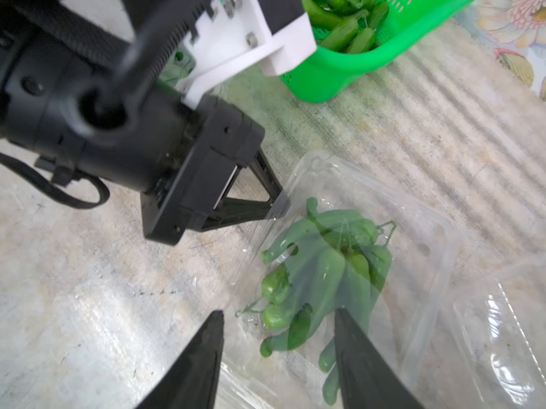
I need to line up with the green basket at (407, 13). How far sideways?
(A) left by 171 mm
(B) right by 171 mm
(B) right by 171 mm

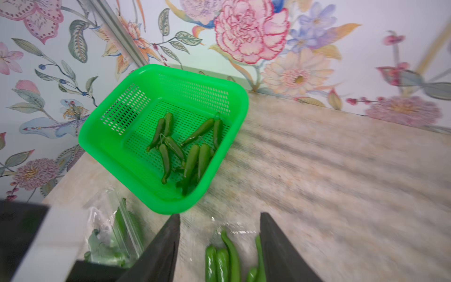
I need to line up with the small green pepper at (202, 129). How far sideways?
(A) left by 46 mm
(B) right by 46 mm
(A) left by 46 mm

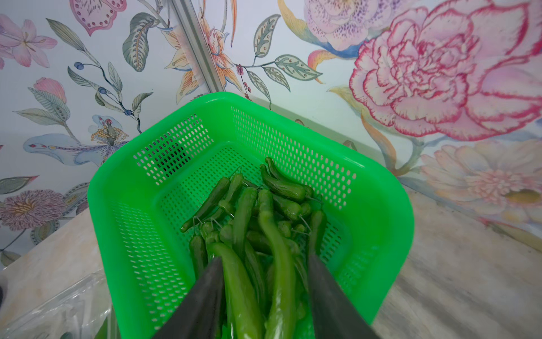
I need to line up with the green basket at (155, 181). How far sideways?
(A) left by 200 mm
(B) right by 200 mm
(A) left by 200 mm

